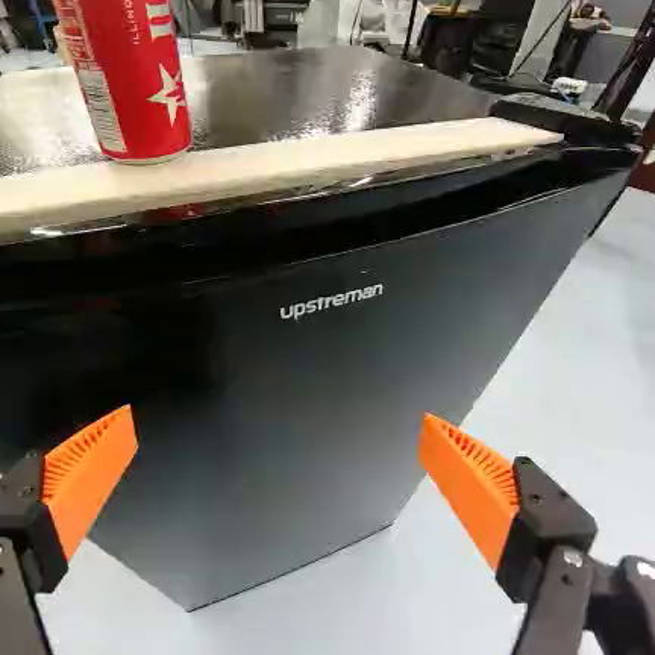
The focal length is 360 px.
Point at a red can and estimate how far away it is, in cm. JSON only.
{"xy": [128, 67], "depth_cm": 18.8}
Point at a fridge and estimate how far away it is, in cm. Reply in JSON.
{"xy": [313, 372], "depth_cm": 28.5}
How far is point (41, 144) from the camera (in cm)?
24.8
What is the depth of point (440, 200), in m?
0.234
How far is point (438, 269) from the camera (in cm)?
25.2
